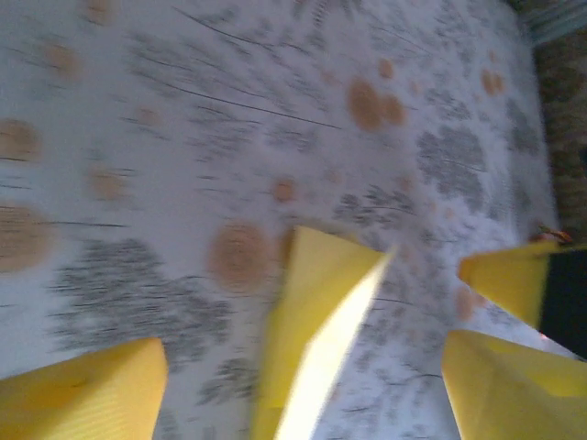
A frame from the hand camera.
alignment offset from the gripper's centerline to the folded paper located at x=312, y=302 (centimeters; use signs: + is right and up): [+0.7, -5.8]
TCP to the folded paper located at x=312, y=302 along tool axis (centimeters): 9.3
